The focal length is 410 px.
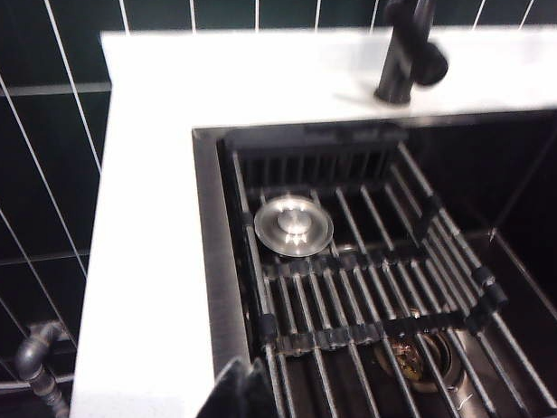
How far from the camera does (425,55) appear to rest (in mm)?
426

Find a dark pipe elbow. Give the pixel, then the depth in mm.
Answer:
[37,363], 748 mm

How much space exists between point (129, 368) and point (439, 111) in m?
0.462

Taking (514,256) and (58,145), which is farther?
(514,256)

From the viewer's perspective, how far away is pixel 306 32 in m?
0.532

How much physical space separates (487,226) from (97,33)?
610 millimetres

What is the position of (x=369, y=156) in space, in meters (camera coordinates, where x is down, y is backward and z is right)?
(-0.062, -0.479, 0.107)

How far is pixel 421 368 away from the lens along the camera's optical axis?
49.4 cm

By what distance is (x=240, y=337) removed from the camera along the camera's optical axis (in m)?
0.279

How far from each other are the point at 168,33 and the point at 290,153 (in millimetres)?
214

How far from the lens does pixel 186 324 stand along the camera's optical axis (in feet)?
0.942

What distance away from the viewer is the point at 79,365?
264 mm

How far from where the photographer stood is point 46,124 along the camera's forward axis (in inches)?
21.44

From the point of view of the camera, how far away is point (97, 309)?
29.3 cm

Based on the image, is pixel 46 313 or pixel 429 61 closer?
pixel 429 61

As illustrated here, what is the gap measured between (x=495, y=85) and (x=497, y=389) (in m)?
0.408

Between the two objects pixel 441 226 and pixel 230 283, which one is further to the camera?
pixel 441 226

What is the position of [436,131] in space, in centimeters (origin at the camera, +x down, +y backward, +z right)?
(-9.4, -49.9, 19.2)
